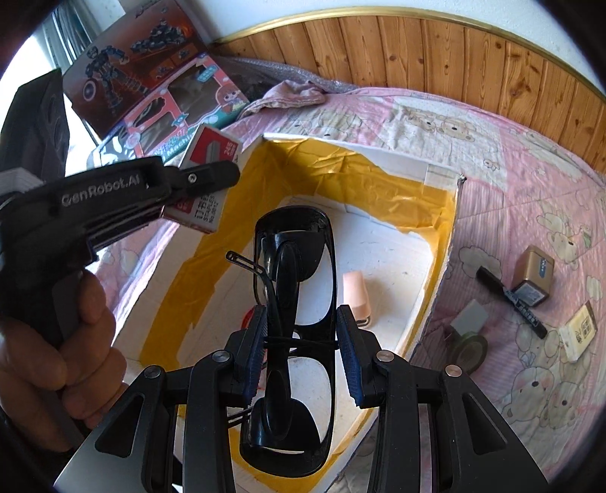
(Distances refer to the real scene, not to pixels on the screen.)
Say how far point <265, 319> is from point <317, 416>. around 17.0 cm
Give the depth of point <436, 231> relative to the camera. around 22.6 cm
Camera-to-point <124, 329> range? around 17.6 cm
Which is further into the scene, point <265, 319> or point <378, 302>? point <378, 302>
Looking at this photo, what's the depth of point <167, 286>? around 21.7 cm
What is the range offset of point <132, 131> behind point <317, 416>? around 28.2 cm
